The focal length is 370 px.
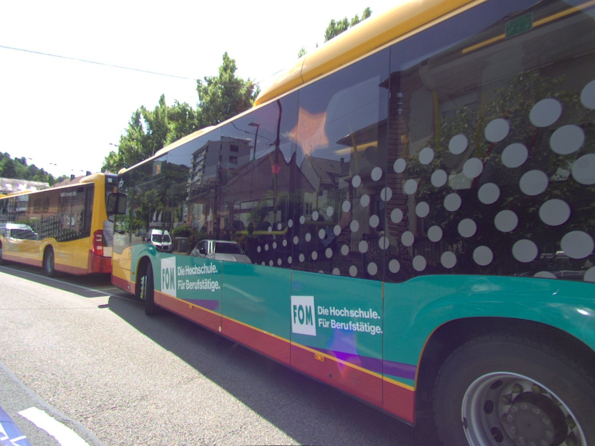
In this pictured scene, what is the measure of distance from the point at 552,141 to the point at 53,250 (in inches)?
502

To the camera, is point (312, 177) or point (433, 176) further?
point (312, 177)

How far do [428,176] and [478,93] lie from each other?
1.73 feet

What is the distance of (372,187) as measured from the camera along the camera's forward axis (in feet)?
8.69

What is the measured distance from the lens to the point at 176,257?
17.6ft

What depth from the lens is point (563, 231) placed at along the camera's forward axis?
1.78 meters

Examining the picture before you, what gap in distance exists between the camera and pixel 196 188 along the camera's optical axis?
953 centimetres

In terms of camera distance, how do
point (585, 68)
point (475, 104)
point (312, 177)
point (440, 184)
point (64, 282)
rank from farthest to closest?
point (64, 282), point (312, 177), point (440, 184), point (475, 104), point (585, 68)

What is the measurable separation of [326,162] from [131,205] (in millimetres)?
4114

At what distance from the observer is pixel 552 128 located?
1826 mm

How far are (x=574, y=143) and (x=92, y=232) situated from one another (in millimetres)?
10301

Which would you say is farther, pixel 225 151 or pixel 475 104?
pixel 225 151

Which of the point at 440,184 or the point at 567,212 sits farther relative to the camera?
the point at 440,184

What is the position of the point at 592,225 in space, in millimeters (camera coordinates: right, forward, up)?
(1296, 1692, -10)

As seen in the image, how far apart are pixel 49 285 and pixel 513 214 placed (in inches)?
378

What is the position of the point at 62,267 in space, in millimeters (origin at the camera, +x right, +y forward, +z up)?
(-7326, 11255, -1329)

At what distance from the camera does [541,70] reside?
1836 mm

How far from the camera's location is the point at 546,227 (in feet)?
6.03

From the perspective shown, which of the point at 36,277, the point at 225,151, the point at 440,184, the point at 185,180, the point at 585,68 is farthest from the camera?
the point at 36,277

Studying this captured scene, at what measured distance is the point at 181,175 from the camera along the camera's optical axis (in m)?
6.23

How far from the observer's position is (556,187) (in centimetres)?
181

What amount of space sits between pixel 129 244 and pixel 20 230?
944cm

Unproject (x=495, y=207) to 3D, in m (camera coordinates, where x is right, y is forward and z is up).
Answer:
(1.04, 2.01, 0.08)
